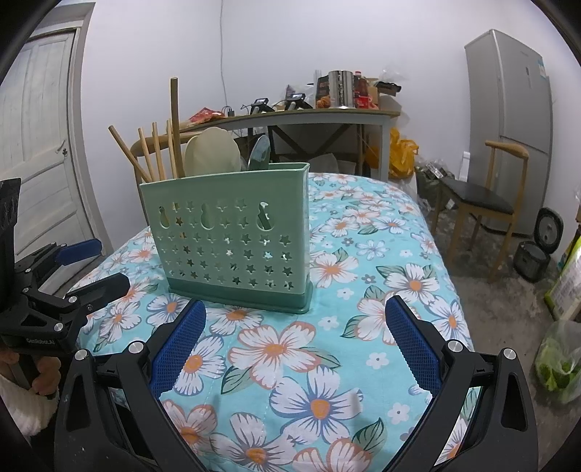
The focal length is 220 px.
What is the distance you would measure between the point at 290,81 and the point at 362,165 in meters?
1.17

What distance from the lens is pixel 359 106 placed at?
3.460 feet

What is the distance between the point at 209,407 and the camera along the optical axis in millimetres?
122

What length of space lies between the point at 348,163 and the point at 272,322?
51.36 inches

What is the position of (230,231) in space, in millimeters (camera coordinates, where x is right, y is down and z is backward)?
(-60, -7, -193)

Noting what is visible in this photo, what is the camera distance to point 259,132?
1.78 m

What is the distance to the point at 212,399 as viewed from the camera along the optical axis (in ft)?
0.42

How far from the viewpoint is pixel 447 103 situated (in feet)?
4.52

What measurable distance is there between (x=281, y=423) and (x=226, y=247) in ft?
0.52

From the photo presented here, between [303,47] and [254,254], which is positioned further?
[303,47]

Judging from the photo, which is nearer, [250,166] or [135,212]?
[250,166]

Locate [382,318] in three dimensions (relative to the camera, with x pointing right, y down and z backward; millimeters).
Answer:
(81, 76, -192)

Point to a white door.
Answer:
(40,145)

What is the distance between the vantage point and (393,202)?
0.45 meters

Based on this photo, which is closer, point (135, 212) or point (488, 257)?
point (488, 257)

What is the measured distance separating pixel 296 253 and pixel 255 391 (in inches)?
4.77

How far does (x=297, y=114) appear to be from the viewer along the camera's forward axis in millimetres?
753

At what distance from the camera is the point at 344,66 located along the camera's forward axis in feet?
5.04
